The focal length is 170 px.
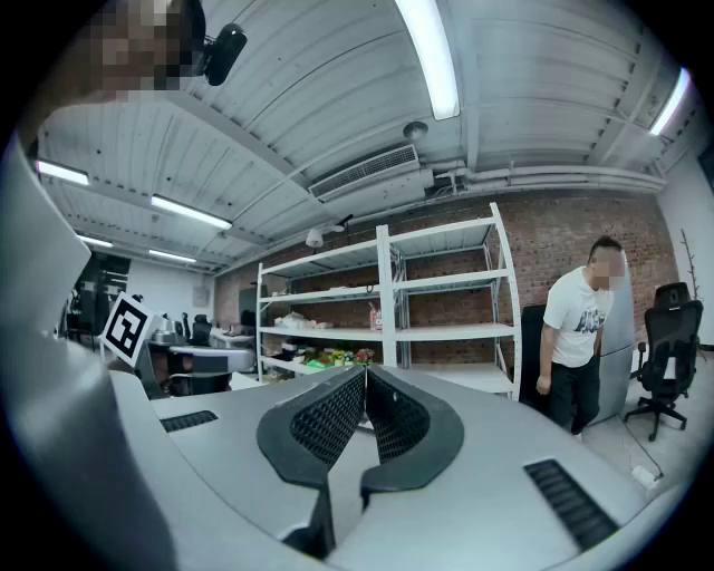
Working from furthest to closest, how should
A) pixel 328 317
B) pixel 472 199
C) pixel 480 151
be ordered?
pixel 328 317 → pixel 472 199 → pixel 480 151

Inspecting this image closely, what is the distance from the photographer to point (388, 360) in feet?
4.313

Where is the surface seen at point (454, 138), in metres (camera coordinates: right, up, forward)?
(0.966, 1.532, 1.294)

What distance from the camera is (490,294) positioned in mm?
1551

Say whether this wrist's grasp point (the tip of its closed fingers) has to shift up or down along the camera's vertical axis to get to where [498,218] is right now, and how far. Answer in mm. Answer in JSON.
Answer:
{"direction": "up", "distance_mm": 576}

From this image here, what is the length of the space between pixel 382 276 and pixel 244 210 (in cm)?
259.9

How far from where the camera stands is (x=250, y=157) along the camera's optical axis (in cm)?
128.6

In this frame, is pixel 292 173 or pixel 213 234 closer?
pixel 292 173

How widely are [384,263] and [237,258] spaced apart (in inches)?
205.90

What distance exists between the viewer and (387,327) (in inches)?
53.62

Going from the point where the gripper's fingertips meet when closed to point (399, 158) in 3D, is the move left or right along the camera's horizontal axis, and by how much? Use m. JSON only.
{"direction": "right", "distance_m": 0.378}

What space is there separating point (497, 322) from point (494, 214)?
1011 millimetres

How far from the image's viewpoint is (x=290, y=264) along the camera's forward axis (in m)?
2.074

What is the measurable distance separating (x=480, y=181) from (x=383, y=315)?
70.80 inches

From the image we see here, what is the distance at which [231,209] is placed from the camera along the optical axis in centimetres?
229.0

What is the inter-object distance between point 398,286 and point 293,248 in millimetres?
2526

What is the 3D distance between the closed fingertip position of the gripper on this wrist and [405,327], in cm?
187.7

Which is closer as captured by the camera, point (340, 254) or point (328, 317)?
point (340, 254)

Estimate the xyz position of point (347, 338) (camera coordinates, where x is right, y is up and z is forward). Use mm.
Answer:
(-137, -498, 1509)

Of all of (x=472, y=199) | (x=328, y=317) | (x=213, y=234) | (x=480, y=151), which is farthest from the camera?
(x=213, y=234)

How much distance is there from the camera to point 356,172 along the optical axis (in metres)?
1.597

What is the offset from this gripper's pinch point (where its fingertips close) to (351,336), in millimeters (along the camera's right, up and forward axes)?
(-88, -418, 1387)

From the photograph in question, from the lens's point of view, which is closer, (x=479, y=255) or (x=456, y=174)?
(x=456, y=174)

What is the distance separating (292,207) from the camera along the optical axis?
2547 millimetres

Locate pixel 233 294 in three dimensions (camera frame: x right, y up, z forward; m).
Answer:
(-3.827, -0.304, 4.282)

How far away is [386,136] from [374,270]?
1569 mm

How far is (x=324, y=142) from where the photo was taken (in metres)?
1.424
